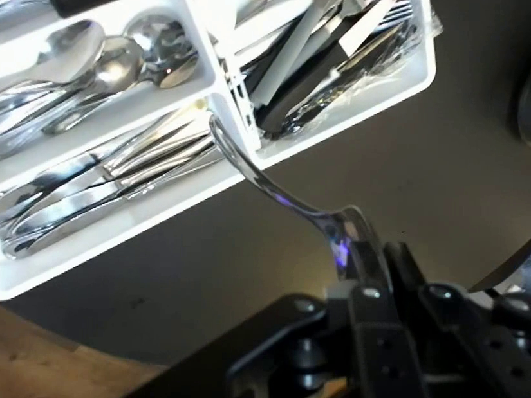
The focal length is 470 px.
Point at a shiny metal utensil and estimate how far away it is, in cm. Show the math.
Position in the image: (118, 66)
Edges: (13, 154), (138, 45)
Apparent size = √((138 - 13)² + (154 - 45)²) = 166 px
Real size ≈ 14.5 cm
Distance from the camera = focal length · real size / apparent size = 470 · 14.5 / 166 = 41.1 cm
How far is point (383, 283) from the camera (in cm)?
13.9
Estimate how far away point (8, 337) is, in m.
1.339
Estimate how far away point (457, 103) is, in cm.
61.8
